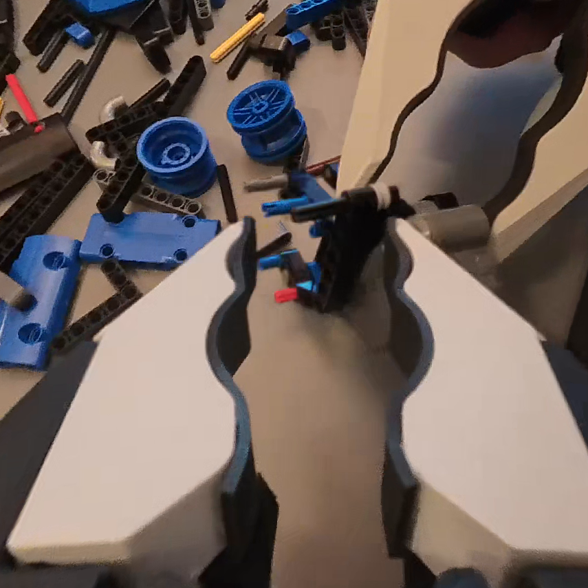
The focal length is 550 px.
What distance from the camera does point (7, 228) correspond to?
0.804ft

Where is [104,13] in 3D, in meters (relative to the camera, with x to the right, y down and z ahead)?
(-0.099, -0.150, 0.299)

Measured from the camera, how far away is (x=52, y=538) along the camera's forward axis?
0.216 feet

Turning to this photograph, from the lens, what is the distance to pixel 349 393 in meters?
0.20

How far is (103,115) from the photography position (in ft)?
0.89

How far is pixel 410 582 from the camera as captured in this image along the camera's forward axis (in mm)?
172

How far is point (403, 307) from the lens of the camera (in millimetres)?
102

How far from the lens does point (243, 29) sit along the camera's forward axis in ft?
0.95

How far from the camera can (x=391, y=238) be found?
0.404 feet

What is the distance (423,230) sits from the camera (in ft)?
0.48
